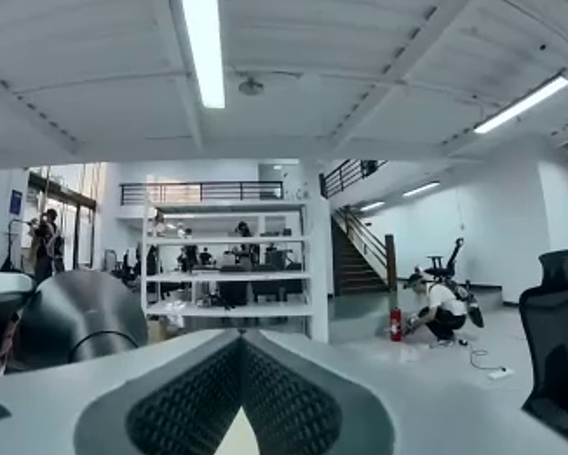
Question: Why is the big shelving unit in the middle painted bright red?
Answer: It isn't red; the shelving unit is white.

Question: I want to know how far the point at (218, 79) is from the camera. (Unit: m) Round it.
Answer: Around 1.7 meters.

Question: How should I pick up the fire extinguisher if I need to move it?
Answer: Hold it upright by its carrying handle and avoid squeezing the discharge lever.

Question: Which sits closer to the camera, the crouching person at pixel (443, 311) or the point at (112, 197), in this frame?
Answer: The crouching person at pixel (443, 311) is in front.

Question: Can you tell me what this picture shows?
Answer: It shows a bright indoor workspace with open white shelves, office chairs, a staircase and a few people, seen past dark textured gripper fingers.

